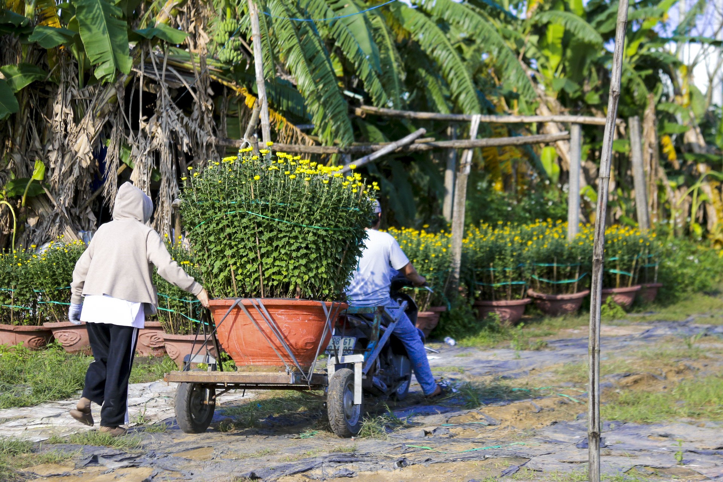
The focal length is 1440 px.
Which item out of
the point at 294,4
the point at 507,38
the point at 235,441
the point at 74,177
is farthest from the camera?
the point at 507,38

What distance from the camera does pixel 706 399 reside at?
11641 millimetres

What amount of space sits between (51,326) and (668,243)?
18473mm

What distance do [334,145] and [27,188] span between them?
6358 millimetres

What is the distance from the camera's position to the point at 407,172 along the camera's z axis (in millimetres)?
30344

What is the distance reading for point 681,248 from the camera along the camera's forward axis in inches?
1257

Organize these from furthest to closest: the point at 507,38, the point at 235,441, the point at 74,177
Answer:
the point at 507,38, the point at 74,177, the point at 235,441

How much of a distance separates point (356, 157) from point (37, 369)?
1306 cm

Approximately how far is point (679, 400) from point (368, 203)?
3.66 metres

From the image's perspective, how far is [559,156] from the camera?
122 feet

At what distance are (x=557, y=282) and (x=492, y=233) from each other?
4.74 ft

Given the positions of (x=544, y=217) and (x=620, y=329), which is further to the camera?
(x=544, y=217)

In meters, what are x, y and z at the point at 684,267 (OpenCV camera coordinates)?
(6.66, 0.55, 29.62)

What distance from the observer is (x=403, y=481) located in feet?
25.1

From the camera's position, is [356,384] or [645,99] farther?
[645,99]

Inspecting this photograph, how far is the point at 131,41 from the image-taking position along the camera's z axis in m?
18.0

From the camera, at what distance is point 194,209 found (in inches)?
371

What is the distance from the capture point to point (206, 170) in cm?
957

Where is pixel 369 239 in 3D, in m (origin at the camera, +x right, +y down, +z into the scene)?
(0.07, -0.01, 11.70)

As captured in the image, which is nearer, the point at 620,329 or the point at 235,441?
the point at 235,441

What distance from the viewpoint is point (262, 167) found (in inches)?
370

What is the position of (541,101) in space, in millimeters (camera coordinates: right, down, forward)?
(4334, -3362, 34625)

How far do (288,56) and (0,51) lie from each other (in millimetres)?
4030
